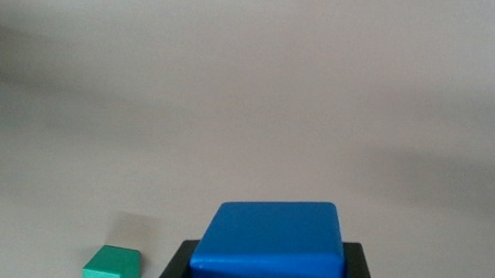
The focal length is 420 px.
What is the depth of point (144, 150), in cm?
50.3
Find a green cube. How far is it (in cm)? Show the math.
Pixel: (111, 268)
Edges: (83, 274), (140, 274)
Size in the image = 140 − 83 = 57 px
Actual size ≈ 6.7 cm
Depth = focal length × actual size / size in the image = 420 × 6.7 / 57 = 49.4 cm
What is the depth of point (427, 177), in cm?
48.4
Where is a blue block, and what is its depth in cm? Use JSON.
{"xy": [267, 262], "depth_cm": 12.9}
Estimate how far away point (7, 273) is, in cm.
56.8
